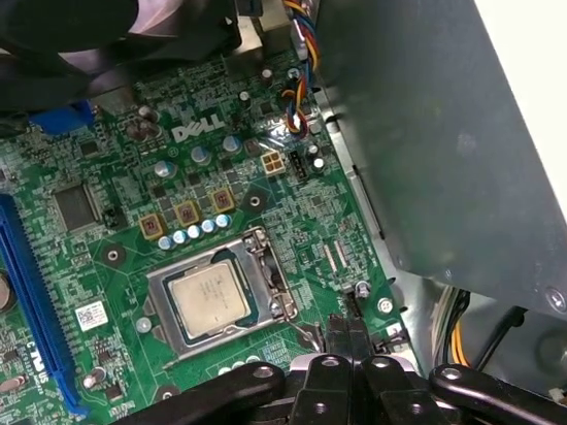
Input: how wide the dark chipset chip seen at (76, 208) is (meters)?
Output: 0.017 meters.
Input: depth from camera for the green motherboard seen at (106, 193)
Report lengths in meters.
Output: 0.205 meters.
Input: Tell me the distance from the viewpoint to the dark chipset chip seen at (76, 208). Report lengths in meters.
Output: 0.201 meters.
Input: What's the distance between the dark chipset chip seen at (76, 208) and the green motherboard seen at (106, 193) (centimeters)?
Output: 1.6 centimeters.
